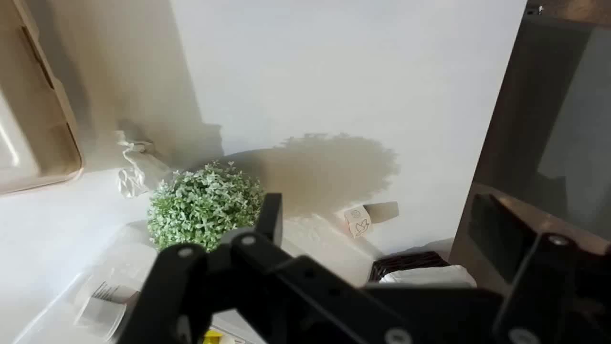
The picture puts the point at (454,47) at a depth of 17.0 inches.
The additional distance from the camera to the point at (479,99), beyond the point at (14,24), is 7.4 inches.
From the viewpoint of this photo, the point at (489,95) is 18.8 inches away.
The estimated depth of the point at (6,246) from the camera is 16.5 inches.
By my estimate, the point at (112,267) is 17.8 inches from the camera.
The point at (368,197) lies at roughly 20.1 inches from the camera.
